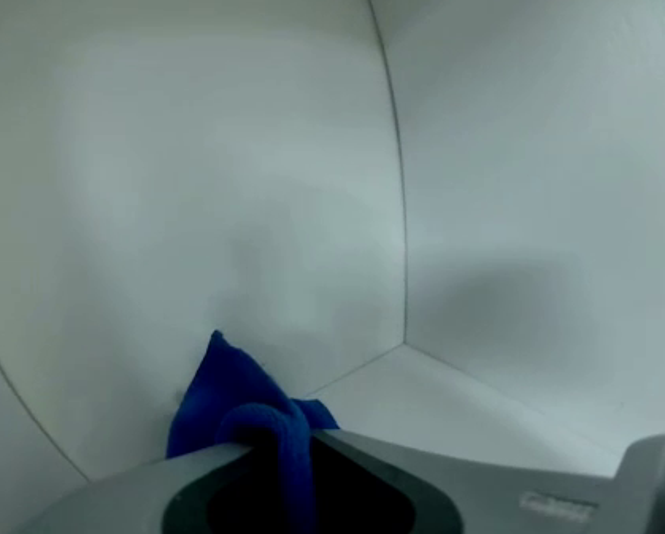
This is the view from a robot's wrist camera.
Input: Is the point at (369, 331) less than 10 cm from the camera?
A) Yes
B) No
Output: B) No
Input: Please report the distance between the lens and the point at (315, 269).
A) 9.7 cm
B) 14.1 cm
Output: B) 14.1 cm
Input: depth check: the point at (251, 99) beyond the point at (440, 158)?
A) No
B) Yes
Output: A) No
Input: Distance, the point at (518, 363) to the point at (86, 326)?
A) 24.0 cm
B) 82.8 cm
C) 153.9 cm
D) 44.6 cm
Output: A) 24.0 cm
Input: distance from camera to the point at (329, 267)?
A) 14.7 cm
B) 3.6 cm
C) 7.3 cm
Output: A) 14.7 cm
Input: Work out how far the point at (518, 363) is from the camera's viewpoint.
A) 12.8 cm
B) 27.1 cm
Output: A) 12.8 cm
Input: I want to know how far the point at (86, 326) is from the camera.
A) 3.4 cm
B) 7.3 cm
Output: B) 7.3 cm
